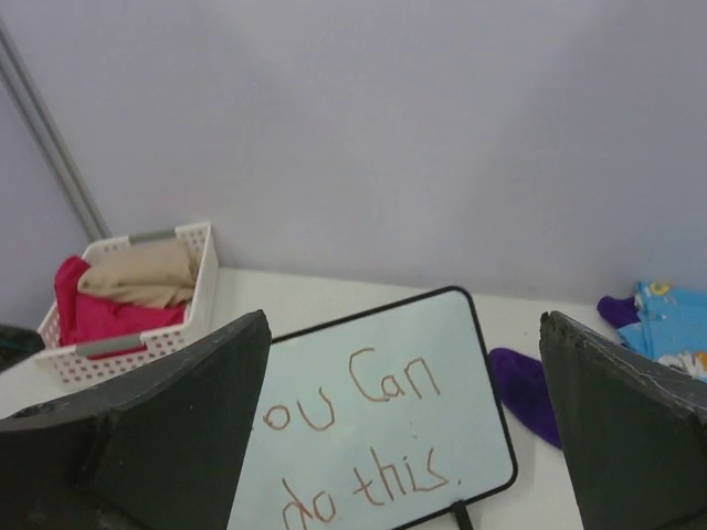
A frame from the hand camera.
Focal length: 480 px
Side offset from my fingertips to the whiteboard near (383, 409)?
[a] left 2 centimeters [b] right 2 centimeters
a
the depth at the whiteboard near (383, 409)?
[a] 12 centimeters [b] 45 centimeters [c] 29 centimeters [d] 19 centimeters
b
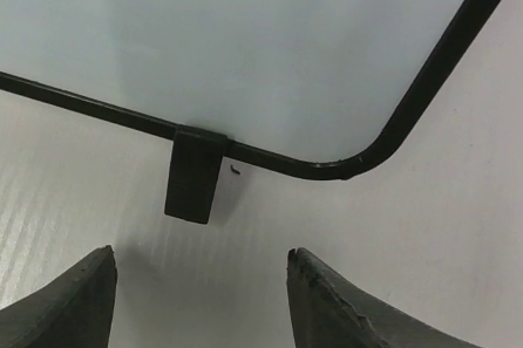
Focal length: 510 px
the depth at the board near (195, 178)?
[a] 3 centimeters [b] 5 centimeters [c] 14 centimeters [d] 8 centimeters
c
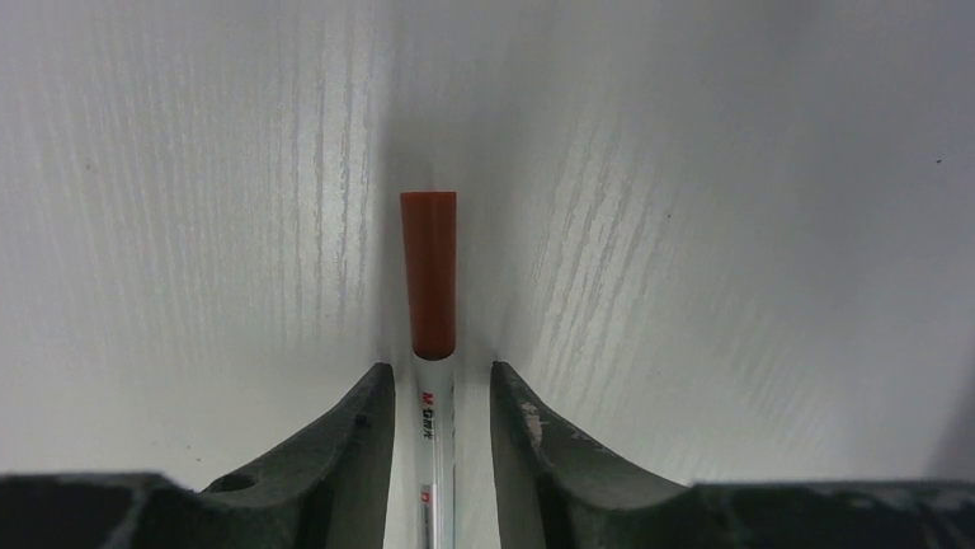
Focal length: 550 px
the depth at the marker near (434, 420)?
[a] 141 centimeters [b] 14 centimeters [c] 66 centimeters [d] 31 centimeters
b
